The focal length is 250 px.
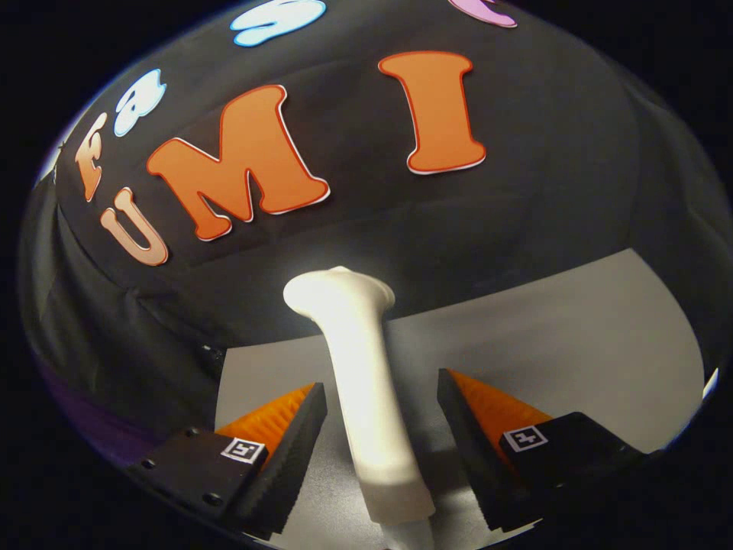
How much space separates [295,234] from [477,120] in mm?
465

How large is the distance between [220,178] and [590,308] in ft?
2.046

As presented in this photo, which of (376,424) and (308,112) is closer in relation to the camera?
(376,424)

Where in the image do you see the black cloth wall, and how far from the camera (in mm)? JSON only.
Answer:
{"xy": [534, 191], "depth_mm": 440}

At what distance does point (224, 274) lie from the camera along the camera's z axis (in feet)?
2.161

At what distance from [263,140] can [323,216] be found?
0.736 ft

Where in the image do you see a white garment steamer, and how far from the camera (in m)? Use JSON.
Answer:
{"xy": [366, 382], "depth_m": 0.150}

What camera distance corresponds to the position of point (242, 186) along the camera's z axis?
1.423 feet

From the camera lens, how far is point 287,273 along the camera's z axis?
24.98 inches

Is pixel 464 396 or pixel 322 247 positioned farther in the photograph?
pixel 322 247

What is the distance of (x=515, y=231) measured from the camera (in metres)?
0.525

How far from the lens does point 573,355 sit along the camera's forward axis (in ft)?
0.470

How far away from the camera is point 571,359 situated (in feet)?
0.466

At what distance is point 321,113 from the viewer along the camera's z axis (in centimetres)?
34.3

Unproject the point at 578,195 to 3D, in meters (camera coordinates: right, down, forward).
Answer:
(0.517, -0.235, 0.421)

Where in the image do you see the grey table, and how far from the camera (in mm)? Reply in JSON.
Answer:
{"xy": [572, 344], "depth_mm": 151}

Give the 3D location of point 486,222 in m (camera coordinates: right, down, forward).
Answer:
(0.273, -0.141, 0.516)

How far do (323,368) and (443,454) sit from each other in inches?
5.35

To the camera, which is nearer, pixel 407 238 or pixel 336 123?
pixel 336 123

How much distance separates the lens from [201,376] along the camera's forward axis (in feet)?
3.248
